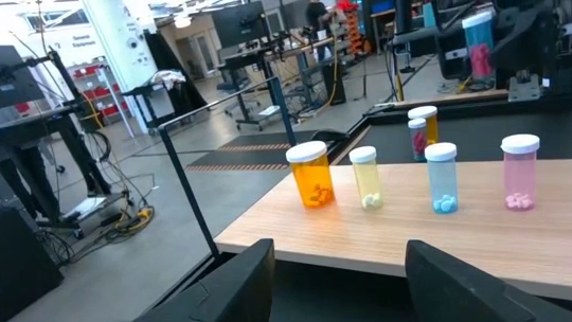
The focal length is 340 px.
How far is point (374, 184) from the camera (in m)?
0.35
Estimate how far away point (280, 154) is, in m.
2.70
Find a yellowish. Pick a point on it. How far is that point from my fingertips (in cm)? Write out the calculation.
Where the fingertips would meet: pixel (342, 254), depth: about 11.0 cm
Yellowish: pixel (365, 177), depth: about 35.1 cm
Ahead = object depth - fingertip depth = 35.1 - 11.0 = 24.1 cm
Right of the fingertips: about 4.7 cm
Down from the fingertips: about -3.6 cm
Distance = sqrt(ahead^2 + right^2 + down^2) = sqrt(24.1^2 + 4.7^2 + (-3.6)^2) = 24.8 cm
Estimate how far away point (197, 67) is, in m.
3.95
